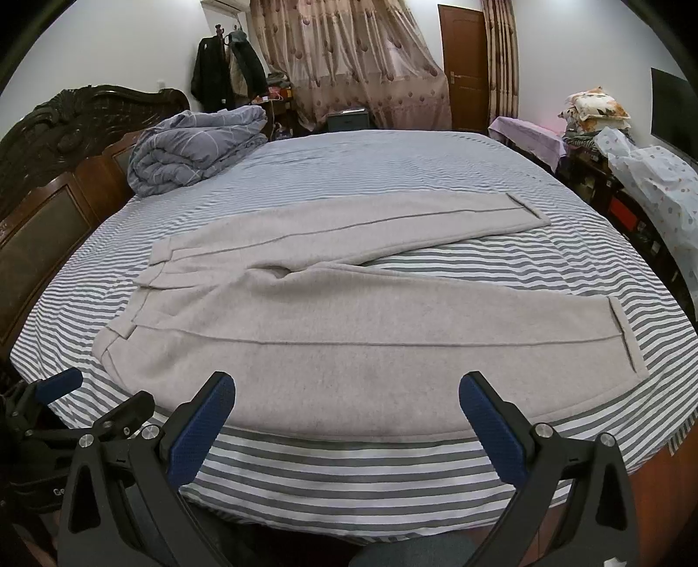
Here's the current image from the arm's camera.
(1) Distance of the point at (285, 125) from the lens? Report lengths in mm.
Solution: 2857
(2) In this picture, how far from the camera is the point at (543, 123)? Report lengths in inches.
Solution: 77.2
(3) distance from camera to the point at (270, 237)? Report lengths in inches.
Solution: 18.1
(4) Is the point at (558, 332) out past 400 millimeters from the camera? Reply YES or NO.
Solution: NO
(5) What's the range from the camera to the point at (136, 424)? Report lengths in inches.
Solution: 4.2
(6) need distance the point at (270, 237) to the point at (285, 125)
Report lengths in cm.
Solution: 321.8
